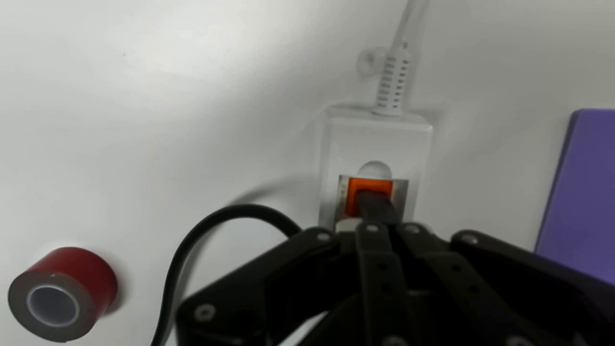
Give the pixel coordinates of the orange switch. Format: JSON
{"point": [368, 185]}
